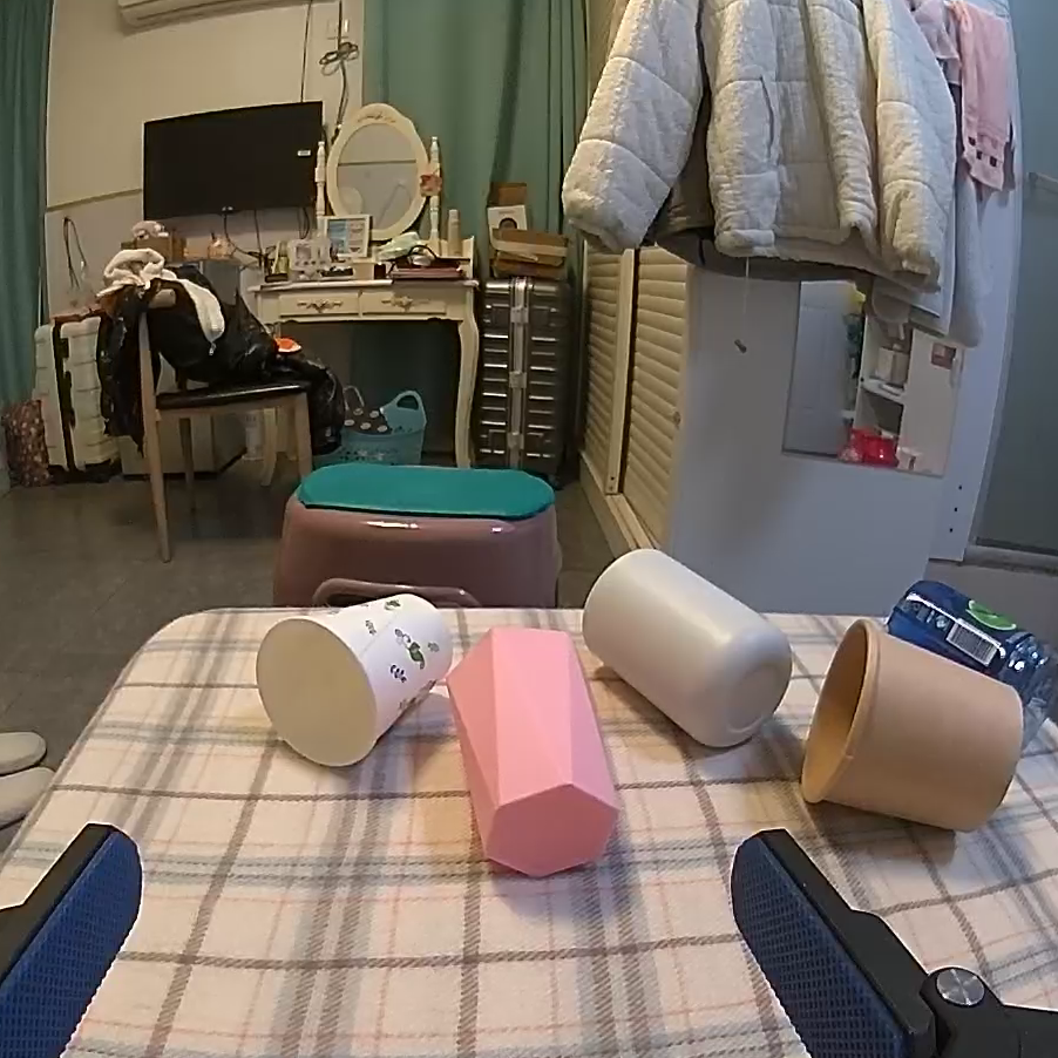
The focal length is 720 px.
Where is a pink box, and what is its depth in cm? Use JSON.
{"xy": [542, 791], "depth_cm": 24.8}
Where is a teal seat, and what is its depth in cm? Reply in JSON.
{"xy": [359, 489], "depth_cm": 85.6}
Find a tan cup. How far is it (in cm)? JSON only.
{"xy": [914, 738], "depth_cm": 24.8}
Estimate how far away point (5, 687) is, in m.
1.288
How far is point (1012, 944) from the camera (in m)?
0.207
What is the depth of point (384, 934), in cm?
24.6
